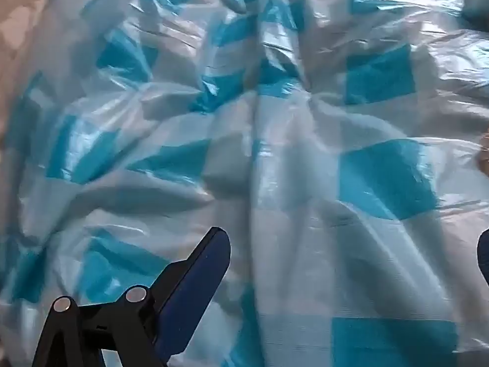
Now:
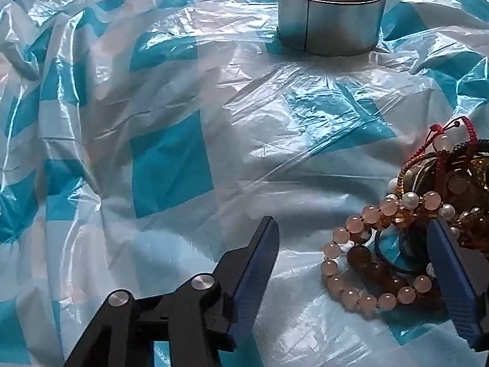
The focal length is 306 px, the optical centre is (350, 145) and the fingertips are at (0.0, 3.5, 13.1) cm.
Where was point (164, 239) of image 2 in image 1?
[370, 119]
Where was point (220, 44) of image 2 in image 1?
[421, 8]
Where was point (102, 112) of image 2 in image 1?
[321, 37]
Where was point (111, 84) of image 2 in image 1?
[331, 19]
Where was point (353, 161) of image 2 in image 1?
out of view
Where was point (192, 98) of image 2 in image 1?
[401, 37]
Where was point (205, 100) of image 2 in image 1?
[412, 40]
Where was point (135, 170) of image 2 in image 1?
[349, 76]
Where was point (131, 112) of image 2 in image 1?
[350, 39]
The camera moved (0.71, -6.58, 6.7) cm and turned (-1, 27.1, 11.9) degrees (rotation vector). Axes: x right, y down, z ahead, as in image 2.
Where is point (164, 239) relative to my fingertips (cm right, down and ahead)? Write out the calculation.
Match in image 1: (370, 119)
Lens distortion: too large to triangulate
Depth ≈ 13.7 cm
Right of the camera ≈ -10.0 cm
Down from the camera ≈ 5.1 cm
Offset = (right, down, depth) − fingertips = (-10.0, 5.1, 13.7) − (0.0, 3.5, 13.1) = (-10.0, 1.6, 0.6) cm
If I closed now, would that point be between the fingertips? no
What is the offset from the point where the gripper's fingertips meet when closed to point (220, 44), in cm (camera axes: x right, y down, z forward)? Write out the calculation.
Match in image 1: (421, 8)
Lens distortion: too large to triangulate
Depth ≈ 22.2 cm
Right of the camera ≈ -10.5 cm
Down from the camera ≈ -8.1 cm
Offset = (right, down, depth) − fingertips = (-10.5, -8.1, 22.2) − (0.0, 3.5, 13.1) = (-10.5, -11.6, 9.1) cm
If I closed now, would that point be between the fingertips? no
